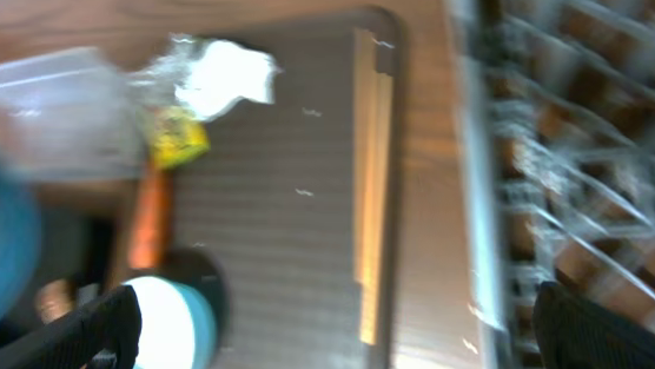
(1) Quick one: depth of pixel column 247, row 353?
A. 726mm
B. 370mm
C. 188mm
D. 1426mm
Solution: B
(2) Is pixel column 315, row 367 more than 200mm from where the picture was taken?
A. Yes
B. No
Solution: A
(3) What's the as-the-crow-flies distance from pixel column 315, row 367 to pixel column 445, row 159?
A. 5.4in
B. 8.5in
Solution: B
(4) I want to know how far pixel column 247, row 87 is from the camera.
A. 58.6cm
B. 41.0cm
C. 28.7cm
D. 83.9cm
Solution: B
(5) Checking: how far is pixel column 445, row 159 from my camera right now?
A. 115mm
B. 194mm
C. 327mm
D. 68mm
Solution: C
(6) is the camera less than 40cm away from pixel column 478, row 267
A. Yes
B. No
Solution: A
